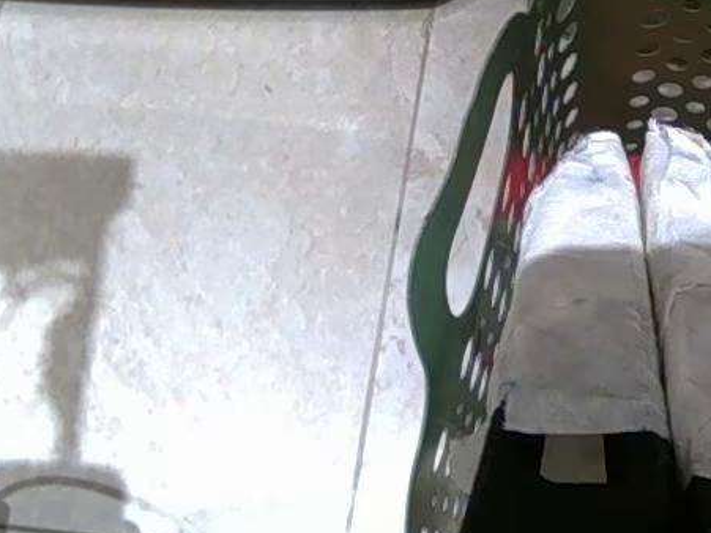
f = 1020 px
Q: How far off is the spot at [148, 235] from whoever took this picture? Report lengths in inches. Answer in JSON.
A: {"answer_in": 31}
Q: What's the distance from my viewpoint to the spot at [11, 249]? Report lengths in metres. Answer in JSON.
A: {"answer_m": 0.79}
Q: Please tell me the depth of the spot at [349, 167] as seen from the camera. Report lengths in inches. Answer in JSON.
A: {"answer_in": 30}
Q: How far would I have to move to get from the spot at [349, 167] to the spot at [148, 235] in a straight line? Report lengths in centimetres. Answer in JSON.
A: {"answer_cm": 15}
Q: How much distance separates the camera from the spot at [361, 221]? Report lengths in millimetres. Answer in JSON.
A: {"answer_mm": 754}
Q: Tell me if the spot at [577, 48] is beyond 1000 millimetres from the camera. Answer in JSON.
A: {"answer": false}
